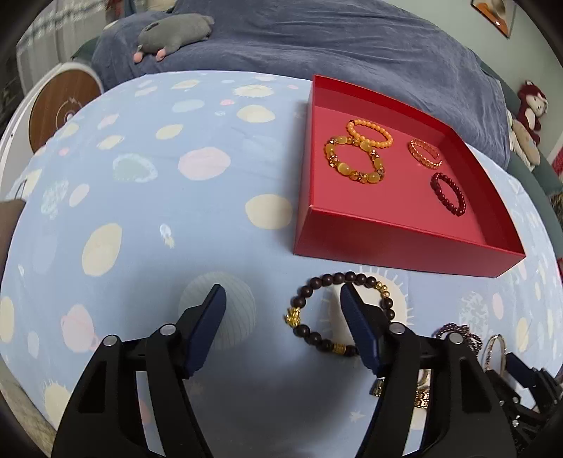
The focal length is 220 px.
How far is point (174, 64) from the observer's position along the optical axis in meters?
0.61

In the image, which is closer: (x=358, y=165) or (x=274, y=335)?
(x=274, y=335)

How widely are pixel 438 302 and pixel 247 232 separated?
6.19 inches

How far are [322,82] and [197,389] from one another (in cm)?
33.4

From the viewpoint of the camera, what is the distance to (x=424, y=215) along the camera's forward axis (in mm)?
179

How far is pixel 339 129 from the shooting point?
0.781ft

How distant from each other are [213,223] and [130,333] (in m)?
0.09

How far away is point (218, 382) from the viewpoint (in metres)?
0.09

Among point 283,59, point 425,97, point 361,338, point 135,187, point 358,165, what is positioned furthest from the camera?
point 425,97

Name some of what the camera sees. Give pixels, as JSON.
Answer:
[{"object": "dark bracelet", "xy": [310, 333]}]

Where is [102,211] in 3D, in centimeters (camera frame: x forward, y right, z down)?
(13.6, -15.2, -1.5)

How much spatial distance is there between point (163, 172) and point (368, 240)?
17.3 cm

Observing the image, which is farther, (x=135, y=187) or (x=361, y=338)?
(x=135, y=187)

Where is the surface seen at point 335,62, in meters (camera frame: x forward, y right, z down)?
(0.653, 0.213, -0.659)

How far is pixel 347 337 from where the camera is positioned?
0.11m

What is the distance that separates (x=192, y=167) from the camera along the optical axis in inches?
6.83

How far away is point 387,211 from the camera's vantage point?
17.3 cm

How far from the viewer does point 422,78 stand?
75.0 centimetres
